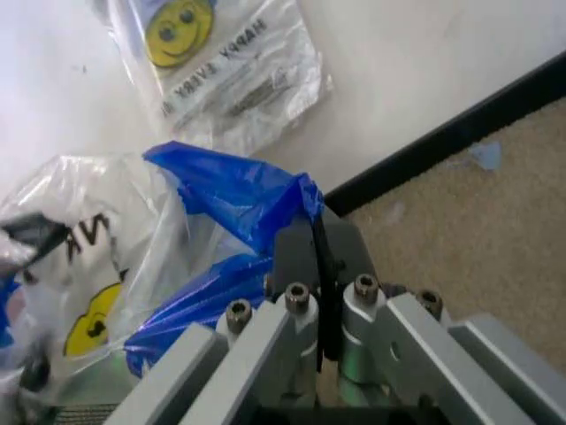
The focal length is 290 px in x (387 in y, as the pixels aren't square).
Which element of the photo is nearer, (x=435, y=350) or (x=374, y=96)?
(x=435, y=350)

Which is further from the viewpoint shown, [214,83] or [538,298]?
[214,83]

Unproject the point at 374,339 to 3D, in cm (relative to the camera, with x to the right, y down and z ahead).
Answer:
(2.7, 2.7, 8.4)

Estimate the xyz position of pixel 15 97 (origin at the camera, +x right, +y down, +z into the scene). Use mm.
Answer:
(-542, -177, 575)

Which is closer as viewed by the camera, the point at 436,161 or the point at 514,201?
the point at 514,201

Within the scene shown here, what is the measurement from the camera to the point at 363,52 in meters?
0.448

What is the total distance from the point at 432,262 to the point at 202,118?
0.369m

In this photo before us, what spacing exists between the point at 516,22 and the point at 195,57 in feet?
1.516

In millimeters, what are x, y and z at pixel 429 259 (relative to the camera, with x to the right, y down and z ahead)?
(211, 49, 406)

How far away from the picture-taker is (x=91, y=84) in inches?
21.31

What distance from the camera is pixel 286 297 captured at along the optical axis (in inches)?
3.35

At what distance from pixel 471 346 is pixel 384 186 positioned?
19.31 inches

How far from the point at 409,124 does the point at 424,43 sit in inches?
3.80

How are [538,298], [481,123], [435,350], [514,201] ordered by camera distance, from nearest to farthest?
1. [435,350]
2. [538,298]
3. [514,201]
4. [481,123]

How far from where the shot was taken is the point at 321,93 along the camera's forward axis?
1.461 feet

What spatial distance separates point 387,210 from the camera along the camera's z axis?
51.3 centimetres

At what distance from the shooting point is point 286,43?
42.6 cm

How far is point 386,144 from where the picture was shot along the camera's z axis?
50.8 centimetres

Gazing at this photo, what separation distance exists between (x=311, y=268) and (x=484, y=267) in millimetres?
351

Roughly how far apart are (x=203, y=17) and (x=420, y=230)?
0.403 metres

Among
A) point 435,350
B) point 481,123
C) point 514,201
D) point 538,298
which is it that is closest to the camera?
point 435,350

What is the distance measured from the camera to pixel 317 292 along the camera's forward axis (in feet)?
0.295

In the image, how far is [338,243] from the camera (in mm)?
109
